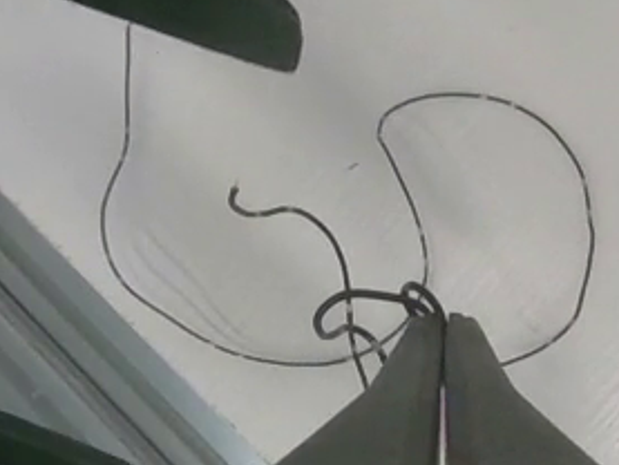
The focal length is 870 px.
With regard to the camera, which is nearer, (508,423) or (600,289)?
(508,423)

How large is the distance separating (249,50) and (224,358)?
24.9 cm

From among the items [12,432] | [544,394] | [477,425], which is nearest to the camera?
[477,425]

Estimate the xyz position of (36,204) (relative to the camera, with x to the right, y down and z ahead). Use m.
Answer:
(-0.124, -0.013, 0.428)

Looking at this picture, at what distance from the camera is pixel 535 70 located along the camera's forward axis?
1.215 ft

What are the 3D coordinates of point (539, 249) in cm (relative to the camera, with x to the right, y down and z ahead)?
(9.7, 0.7, 36.0)

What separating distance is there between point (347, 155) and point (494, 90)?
2.78 inches

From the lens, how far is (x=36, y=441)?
5.06 inches

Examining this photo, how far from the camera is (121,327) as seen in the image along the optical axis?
0.407 metres

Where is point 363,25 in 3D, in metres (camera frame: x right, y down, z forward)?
(0.025, -0.093, 0.395)

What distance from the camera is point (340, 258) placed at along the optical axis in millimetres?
383

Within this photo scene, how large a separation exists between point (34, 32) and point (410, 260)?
0.214 meters

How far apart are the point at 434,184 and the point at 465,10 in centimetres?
8.0

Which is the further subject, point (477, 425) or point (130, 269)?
point (130, 269)

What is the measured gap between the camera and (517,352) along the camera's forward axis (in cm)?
35.6

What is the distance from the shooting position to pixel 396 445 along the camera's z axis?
8.9 centimetres

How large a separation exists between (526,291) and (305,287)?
96 mm

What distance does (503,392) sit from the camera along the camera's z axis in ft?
0.341

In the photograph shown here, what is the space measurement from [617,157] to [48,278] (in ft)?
0.859

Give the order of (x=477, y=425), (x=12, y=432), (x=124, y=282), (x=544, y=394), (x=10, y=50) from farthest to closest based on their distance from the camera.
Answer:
1. (x=10, y=50)
2. (x=124, y=282)
3. (x=544, y=394)
4. (x=12, y=432)
5. (x=477, y=425)

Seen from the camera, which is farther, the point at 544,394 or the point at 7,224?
the point at 7,224

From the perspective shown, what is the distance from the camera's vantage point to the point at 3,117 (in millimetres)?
439

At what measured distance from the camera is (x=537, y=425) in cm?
9.3
